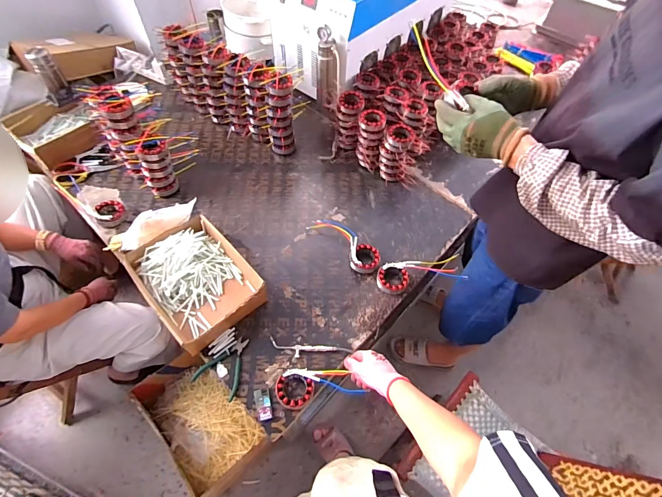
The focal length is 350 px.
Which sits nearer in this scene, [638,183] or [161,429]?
[638,183]

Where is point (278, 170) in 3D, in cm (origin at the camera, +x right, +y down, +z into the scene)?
(-18.8, -28.1, 124.5)

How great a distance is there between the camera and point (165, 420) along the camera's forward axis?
43.65 inches

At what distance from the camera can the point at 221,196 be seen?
3.841ft

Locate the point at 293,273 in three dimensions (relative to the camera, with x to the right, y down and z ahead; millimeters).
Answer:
(-109, 73, 1000)

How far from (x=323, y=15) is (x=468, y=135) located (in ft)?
2.584

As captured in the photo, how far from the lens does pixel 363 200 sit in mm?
1179

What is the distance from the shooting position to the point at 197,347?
0.840m

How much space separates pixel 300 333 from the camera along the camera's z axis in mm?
905

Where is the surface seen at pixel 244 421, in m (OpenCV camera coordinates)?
(-0.275, 0.550, 1.105)

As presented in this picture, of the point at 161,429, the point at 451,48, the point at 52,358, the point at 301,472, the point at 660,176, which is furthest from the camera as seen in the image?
the point at 451,48

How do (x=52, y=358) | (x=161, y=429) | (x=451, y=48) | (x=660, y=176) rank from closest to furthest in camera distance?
(x=660, y=176), (x=52, y=358), (x=161, y=429), (x=451, y=48)

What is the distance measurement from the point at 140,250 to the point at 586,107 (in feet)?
3.364

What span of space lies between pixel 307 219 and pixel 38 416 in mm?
1267

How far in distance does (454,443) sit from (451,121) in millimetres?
535

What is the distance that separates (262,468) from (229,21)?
1.738 m

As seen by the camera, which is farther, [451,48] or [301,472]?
[451,48]

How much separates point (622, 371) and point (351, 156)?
1391 millimetres

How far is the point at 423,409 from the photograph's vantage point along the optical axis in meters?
0.510

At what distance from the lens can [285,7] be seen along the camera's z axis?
120.0 centimetres

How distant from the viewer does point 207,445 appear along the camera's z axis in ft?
3.448

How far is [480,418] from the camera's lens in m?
0.967

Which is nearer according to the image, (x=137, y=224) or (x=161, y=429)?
(x=137, y=224)
